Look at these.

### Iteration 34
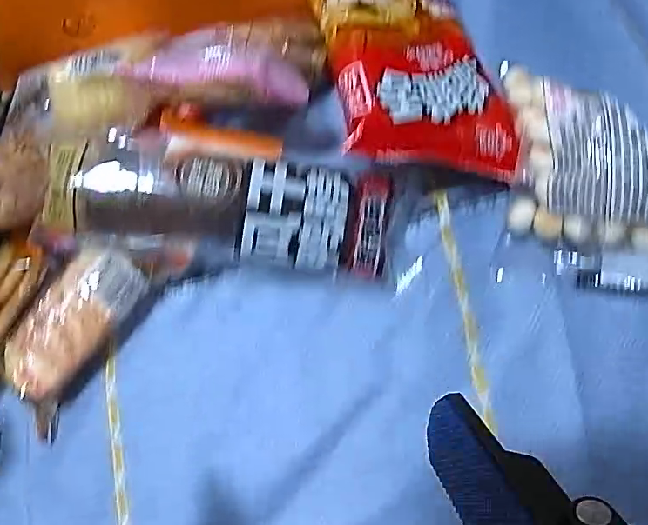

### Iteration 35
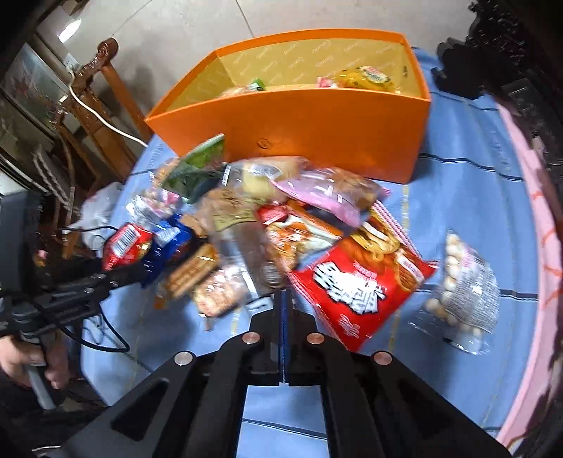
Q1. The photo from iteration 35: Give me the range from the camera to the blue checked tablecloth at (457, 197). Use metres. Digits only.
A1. 0.186

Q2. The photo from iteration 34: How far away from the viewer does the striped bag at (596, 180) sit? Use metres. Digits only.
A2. 0.188

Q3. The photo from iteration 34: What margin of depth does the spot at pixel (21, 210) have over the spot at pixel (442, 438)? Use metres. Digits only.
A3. 0.115

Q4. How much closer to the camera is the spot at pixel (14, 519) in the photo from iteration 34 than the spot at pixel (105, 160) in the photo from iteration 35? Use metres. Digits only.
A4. 0.393

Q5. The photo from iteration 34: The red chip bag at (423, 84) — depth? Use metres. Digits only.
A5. 0.213

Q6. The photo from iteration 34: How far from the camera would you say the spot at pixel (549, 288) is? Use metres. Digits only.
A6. 0.217

